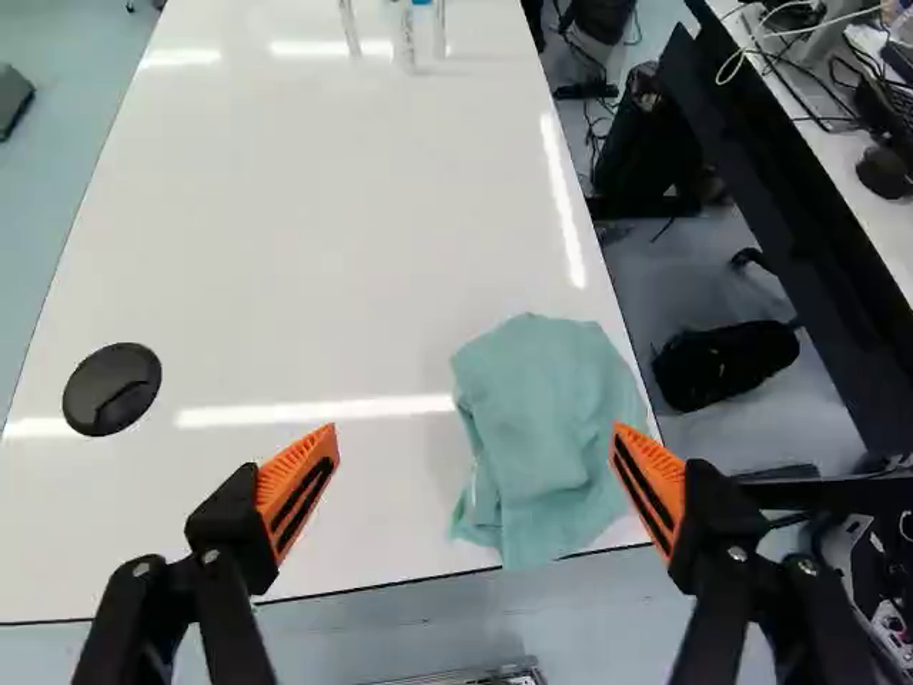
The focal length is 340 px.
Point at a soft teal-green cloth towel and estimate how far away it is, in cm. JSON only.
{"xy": [544, 384], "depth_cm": 25.4}
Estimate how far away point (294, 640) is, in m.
0.85
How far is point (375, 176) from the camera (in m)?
0.42
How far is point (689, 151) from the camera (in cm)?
122.7
